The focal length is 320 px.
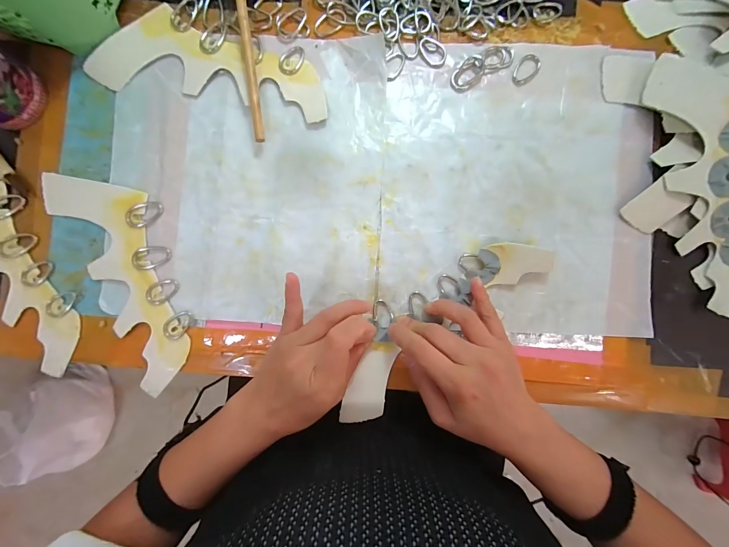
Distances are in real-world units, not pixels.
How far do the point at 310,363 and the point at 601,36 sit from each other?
0.404 meters

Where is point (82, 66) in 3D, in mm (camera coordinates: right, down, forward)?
(-268, -197, 305)

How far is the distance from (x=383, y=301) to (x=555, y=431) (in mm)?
182

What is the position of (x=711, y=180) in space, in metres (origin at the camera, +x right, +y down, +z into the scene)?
(0.307, -0.082, 0.285)

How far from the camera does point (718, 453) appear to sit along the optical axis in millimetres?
1018

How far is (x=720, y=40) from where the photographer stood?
0.297m

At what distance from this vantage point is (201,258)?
11.91 inches

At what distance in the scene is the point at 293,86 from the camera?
30.1 cm

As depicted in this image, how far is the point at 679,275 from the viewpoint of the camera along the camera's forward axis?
1.004 ft

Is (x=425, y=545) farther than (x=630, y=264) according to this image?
No

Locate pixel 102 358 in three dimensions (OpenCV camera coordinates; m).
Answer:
(-0.246, 0.079, 0.301)

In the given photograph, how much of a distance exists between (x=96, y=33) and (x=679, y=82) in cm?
51.7

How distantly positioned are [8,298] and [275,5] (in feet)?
1.233

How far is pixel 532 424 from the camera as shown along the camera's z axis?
26.6cm

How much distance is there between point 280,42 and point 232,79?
0.058m

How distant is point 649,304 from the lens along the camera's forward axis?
30.1cm

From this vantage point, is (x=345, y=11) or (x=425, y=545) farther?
(x=345, y=11)

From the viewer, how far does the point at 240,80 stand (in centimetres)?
29.6

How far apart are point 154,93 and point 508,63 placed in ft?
1.108

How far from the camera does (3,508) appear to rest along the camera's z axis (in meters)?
1.084

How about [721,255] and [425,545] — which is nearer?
[425,545]
